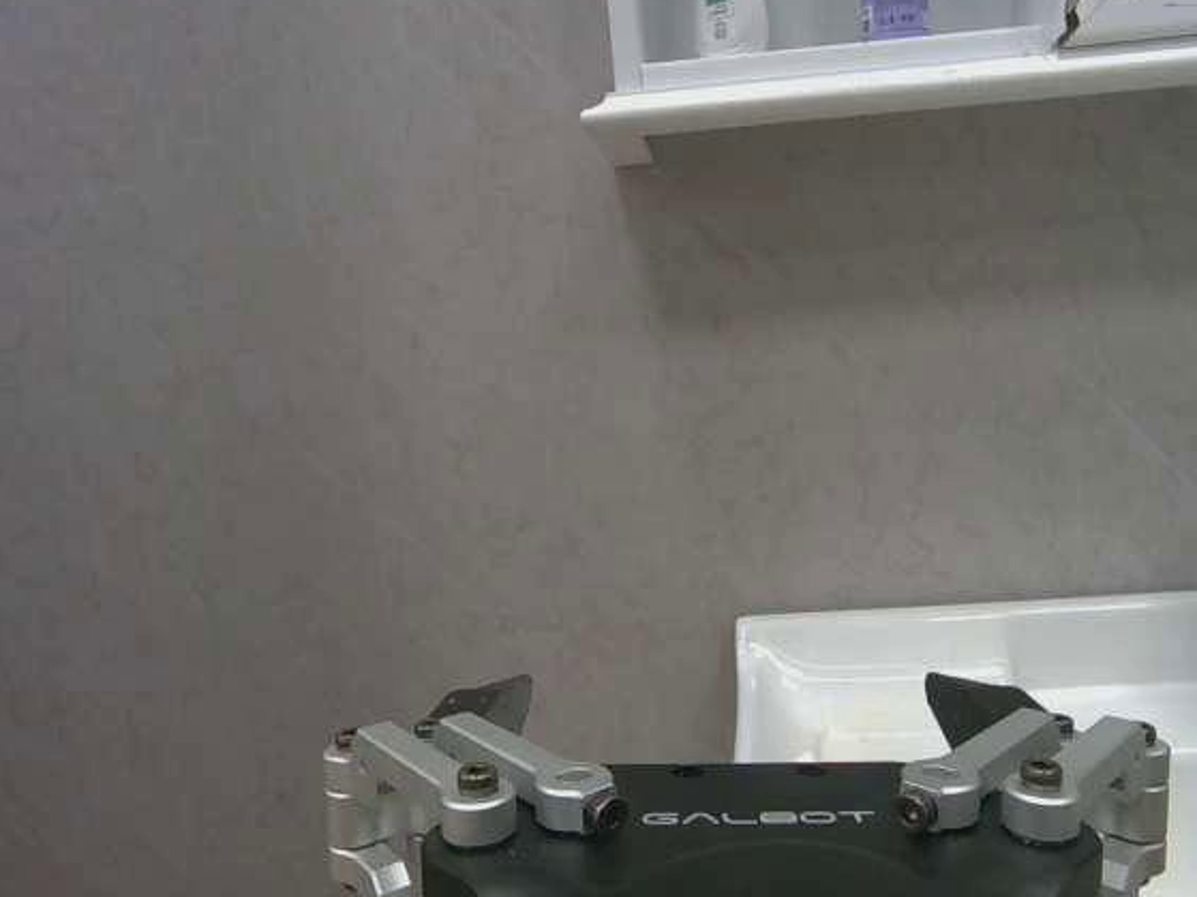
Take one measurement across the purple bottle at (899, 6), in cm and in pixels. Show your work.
Real span ≈ 3.9 cm
Edges: (864, 6), (926, 6)
Span in the image = 926 − 864 = 62 px
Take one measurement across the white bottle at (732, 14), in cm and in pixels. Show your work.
Real span ≈ 4.4 cm
Edges: (699, 14), (767, 14)
Span in the image = 767 − 699 = 68 px
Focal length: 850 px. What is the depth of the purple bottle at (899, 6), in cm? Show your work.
Depth = focal length × real span / span in the image = 850 × 3.9 / 62 = 53.5 cm
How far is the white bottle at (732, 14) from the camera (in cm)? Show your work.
Depth = focal length × real span / span in the image = 850 × 4.4 / 68 = 55.0 cm
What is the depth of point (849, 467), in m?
0.68
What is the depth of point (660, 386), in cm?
67.4
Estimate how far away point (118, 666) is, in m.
0.75
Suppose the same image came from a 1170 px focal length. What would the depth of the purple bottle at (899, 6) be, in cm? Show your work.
Depth = focal length × real span / span in the image = 1170 × 3.9 / 62 = 73.6 cm
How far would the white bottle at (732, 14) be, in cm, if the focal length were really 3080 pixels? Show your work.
Depth = focal length × real span / span in the image = 3080 × 4.4 / 68 = 199.3 cm
